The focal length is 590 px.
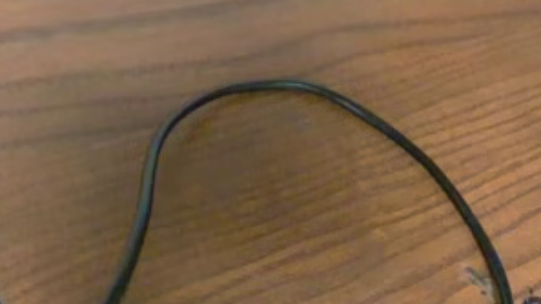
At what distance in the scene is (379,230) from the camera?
247 mm

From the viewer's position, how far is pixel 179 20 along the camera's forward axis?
0.902ft

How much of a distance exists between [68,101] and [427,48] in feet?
0.567

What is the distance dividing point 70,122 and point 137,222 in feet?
0.173

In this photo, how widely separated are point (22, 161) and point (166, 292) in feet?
0.256

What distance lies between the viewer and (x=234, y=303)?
0.222m

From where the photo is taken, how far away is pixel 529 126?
285 mm

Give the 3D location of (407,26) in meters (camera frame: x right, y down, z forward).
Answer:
(0.068, -0.063, 0.300)

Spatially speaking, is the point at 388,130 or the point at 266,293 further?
the point at 388,130

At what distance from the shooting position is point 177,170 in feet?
0.790

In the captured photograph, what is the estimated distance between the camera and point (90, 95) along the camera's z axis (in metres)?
0.249

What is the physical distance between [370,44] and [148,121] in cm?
11.6

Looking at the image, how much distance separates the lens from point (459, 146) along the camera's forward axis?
273mm

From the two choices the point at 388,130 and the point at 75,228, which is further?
the point at 388,130

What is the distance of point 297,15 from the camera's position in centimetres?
29.0

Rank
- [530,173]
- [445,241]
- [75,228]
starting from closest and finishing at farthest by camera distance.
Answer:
[75,228] → [445,241] → [530,173]

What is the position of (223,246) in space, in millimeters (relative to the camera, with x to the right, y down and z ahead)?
(-19, 37, 230)

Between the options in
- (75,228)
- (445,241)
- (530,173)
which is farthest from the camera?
(530,173)

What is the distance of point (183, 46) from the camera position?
0.269 m

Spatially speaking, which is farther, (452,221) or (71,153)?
(452,221)

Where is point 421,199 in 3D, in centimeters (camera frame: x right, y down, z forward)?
(6.4, 2.0, 25.7)

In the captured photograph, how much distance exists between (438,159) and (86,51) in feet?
0.536
